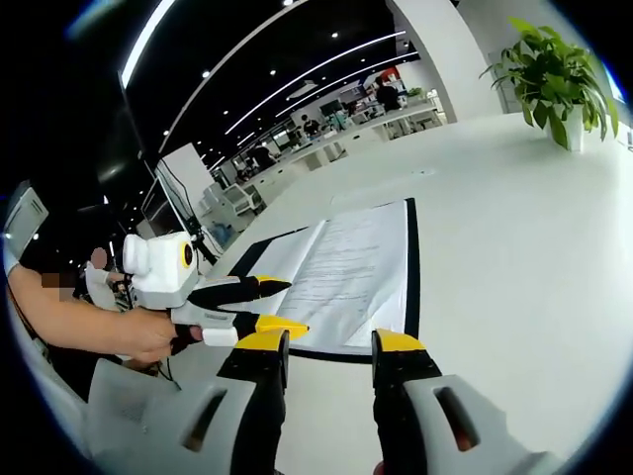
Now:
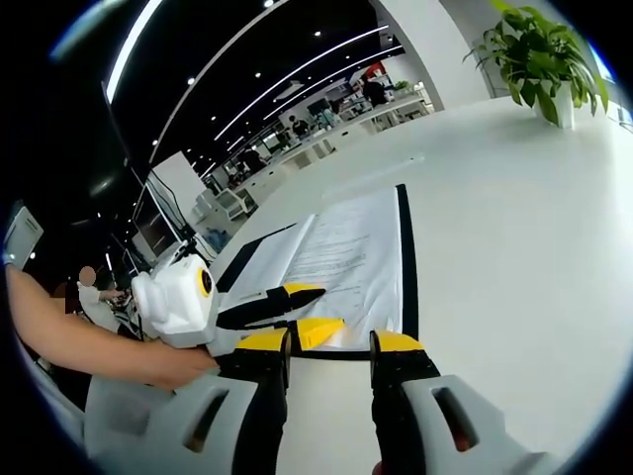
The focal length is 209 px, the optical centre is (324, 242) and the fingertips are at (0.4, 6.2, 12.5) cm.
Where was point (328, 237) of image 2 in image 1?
[338, 244]
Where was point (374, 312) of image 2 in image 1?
[377, 317]
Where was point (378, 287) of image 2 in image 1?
[383, 296]
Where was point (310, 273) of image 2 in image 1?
[318, 277]
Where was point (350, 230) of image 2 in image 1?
[359, 239]
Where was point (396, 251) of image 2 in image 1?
[402, 262]
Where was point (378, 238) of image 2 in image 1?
[386, 249]
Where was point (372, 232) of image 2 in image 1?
[380, 242]
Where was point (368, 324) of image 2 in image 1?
[371, 328]
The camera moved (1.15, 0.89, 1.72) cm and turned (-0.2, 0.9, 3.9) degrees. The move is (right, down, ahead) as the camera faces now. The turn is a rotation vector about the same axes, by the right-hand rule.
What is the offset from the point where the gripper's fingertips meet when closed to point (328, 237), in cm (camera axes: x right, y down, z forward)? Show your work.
In image 1: (338, 244)
Lens distortion: small
Corrected for the turn = (338, 244) rotated by (0.2, -0.9, -3.9) degrees = (335, 242)
Shift in x = 335 - 328 = 7 px, too small to triangulate
Estimated depth: about 34.6 cm
Right of the camera = (x - centre x) * depth / focal length = (328 - 324) * 34.6 / 209 = 0.7 cm
Down from the camera = (y - centre y) * depth / focal length = (237 - 242) * 34.6 / 209 = -0.8 cm
Offset = (right, down, depth) - fingertips = (0.7, -0.8, 34.6) - (0.4, 6.2, 12.5) = (0.3, -7.0, 22.1) cm
Between the fingers? no
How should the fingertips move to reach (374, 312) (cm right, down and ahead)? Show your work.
In image 1: (377, 317)
Lens distortion: small
Corrected for the turn = (377, 317) rotated by (0.2, -0.9, -3.9) degrees = (378, 312)
Shift in x = 378 - 374 = 4 px, too small to triangulate
Estimated depth: about 18.6 cm
Right of the camera: about 4.7 cm
Down from the camera: about 6.6 cm
Offset = (right, down, depth) - fingertips = (4.7, 6.6, 18.6) - (0.4, 6.2, 12.5) = (4.3, 0.4, 6.1) cm
Between the fingers? no
